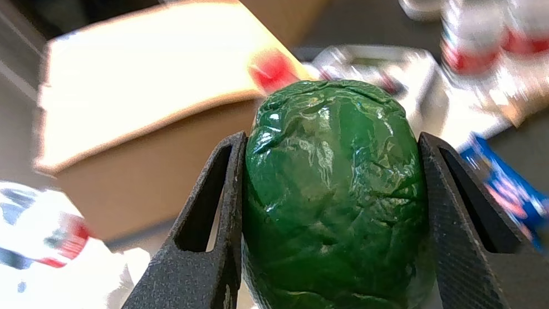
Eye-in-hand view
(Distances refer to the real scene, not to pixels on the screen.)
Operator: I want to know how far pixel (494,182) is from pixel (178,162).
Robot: about 322 millimeters
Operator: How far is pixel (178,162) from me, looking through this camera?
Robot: about 383 millimeters
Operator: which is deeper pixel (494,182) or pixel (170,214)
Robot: pixel (170,214)
